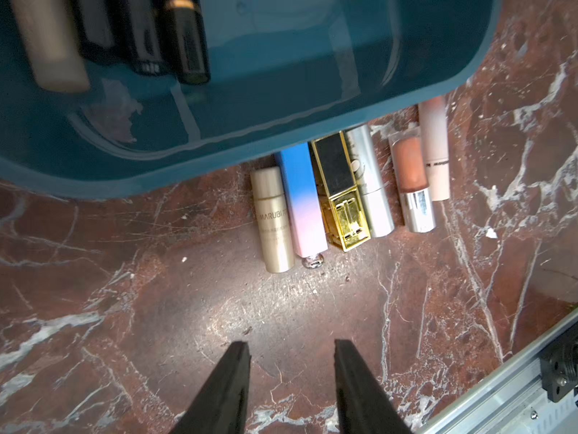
Q1. What's the distance to pixel x=323, y=201 from the camera position?
1: 77 millimetres
2: 362 millimetres
3: 167 millimetres
4: 35 millimetres
A1. 3

Q2. What's the distance to pixel x=253, y=334 from the camera position?
1: 48 millimetres
2: 179 millimetres
3: 93 millimetres
A2. 2

Q3. What's the distance to pixel x=379, y=87 from the camera position?
1: 640 millimetres
2: 180 millimetres
3: 339 millimetres
4: 1209 millimetres
A3. 2

Q4. What's the distance to pixel x=379, y=376 from the camera position?
1: 372 millimetres
2: 220 millimetres
A4. 2

